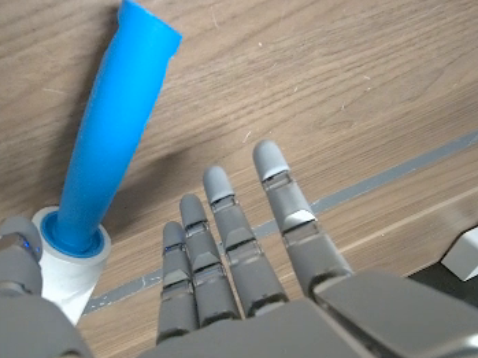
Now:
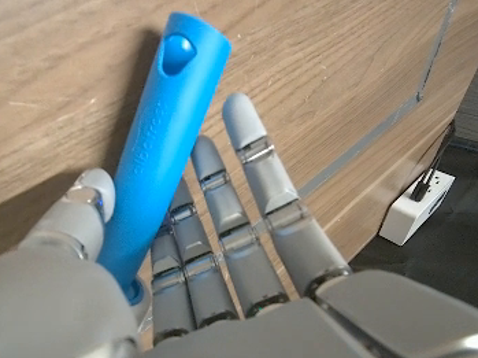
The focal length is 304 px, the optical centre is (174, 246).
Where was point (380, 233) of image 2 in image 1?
[442, 261]
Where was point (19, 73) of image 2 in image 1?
[51, 67]
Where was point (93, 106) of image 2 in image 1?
hidden
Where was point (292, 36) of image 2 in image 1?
[326, 45]
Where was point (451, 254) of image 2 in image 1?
out of view
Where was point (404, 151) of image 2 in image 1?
out of view
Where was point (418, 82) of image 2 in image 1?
out of view
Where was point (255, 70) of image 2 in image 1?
[278, 76]
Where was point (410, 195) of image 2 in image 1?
out of view
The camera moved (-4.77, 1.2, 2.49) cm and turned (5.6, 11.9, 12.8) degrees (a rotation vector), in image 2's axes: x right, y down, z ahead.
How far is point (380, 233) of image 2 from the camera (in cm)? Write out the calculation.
In image 1: (442, 261)
Lens distortion: small
Corrected for the turn = (442, 261) rotated by (-5.6, -11.9, -12.8) degrees = (347, 241)
Shift in x = 347 - 380 = -33 px
Pixels from centre = 347 - 174 = 173 px
Depth = (focal length * move right - pixels from centre * move ahead) / shift = (304 * (-4.77) - 173 * 2.49) / (-33) = (-1450.08 - 430.77) / (-33) = -1880.85 / (-33) = 57.0 cm
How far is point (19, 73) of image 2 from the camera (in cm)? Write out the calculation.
In image 1: (51, 67)
Lens distortion: small, but non-square pixels can throw off triangulation
Estimated depth ≈ 11.6 cm
